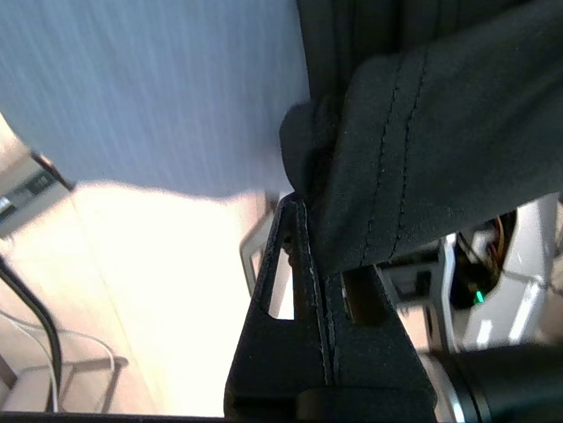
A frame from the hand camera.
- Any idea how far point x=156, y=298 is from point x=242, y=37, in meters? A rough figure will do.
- 0.96 meters
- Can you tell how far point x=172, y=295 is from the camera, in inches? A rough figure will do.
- 39 inches
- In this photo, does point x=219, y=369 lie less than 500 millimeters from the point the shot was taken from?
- nope
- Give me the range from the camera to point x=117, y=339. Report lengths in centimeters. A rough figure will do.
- 108 centimeters
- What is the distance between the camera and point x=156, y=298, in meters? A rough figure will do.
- 1.00 meters
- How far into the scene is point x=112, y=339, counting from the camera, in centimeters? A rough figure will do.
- 108 centimeters
